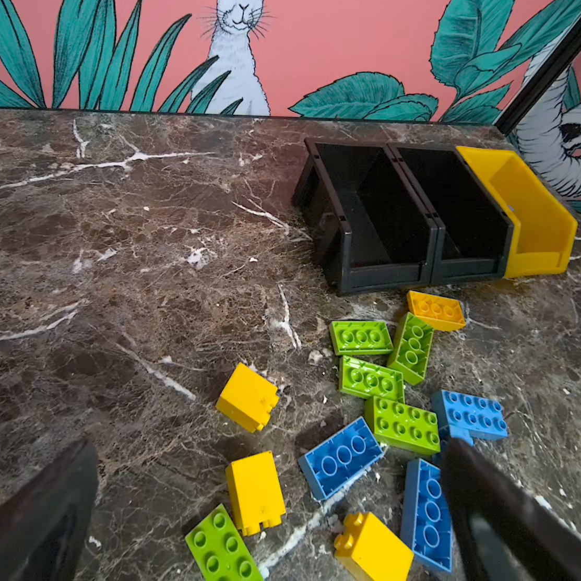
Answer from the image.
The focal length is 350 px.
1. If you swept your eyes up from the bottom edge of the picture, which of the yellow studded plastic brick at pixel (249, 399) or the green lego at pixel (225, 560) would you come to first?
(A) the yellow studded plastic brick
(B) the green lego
(B)
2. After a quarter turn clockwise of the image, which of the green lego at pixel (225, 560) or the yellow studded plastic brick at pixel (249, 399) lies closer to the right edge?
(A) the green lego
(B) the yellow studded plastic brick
(B)
